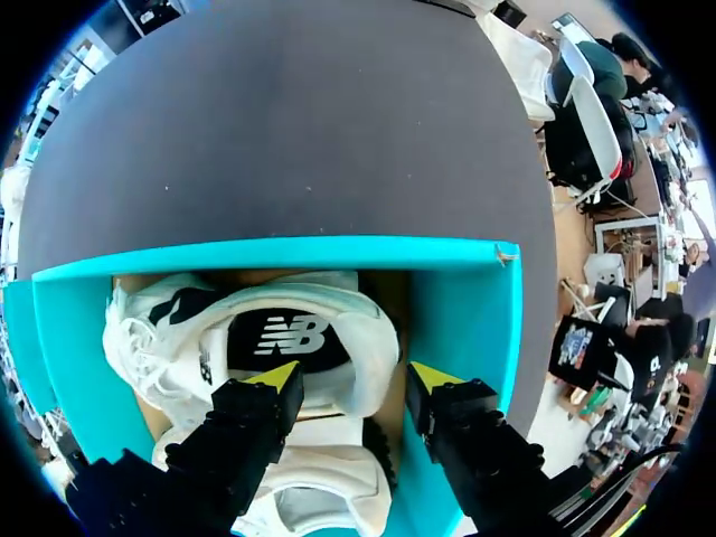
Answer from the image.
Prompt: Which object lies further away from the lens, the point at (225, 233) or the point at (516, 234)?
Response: point at (516, 234)

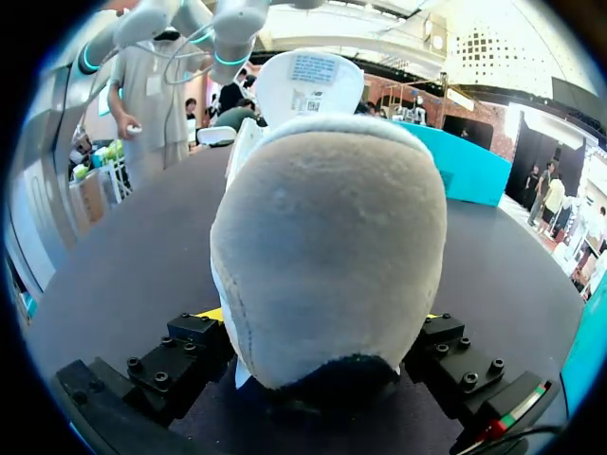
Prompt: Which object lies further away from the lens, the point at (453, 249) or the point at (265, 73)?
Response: point at (453, 249)

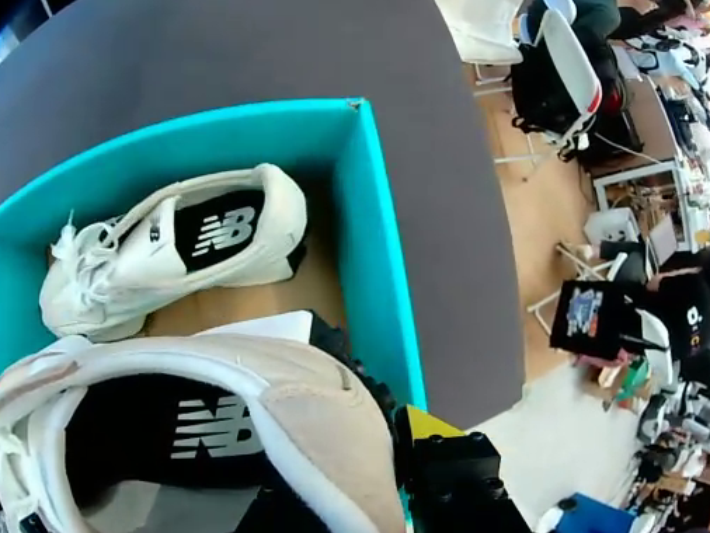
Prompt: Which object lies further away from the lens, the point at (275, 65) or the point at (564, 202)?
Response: point at (564, 202)

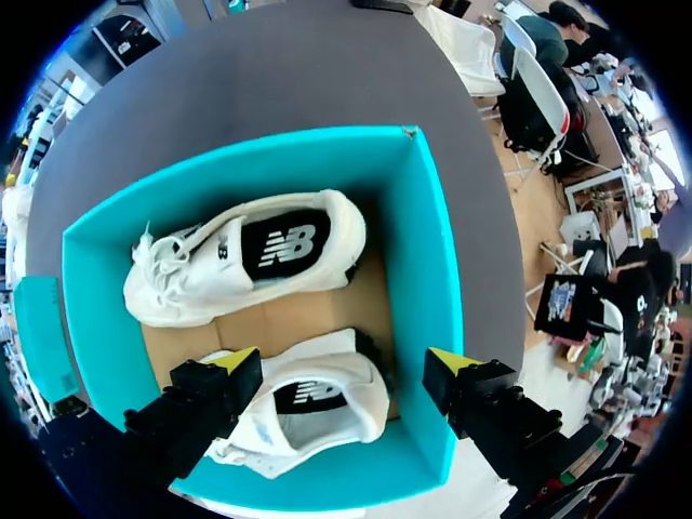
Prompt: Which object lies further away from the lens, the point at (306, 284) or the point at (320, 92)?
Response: point at (320, 92)

